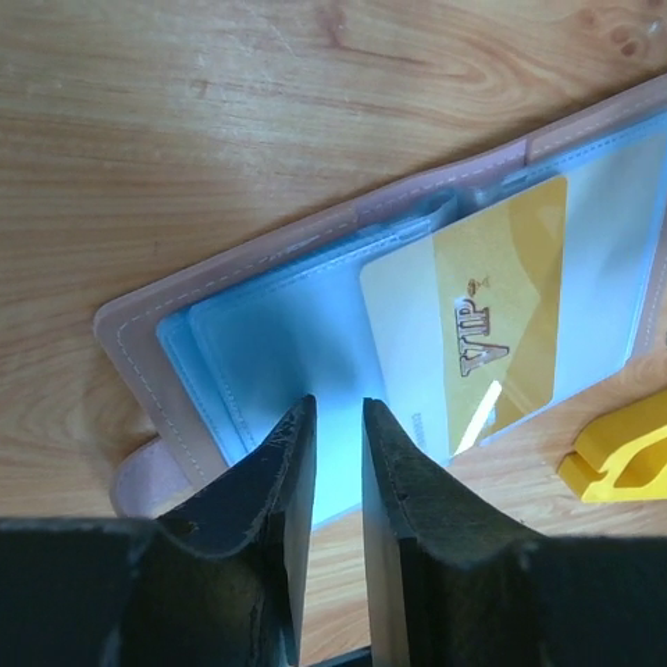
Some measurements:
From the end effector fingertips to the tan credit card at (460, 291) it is 42 millimeters.
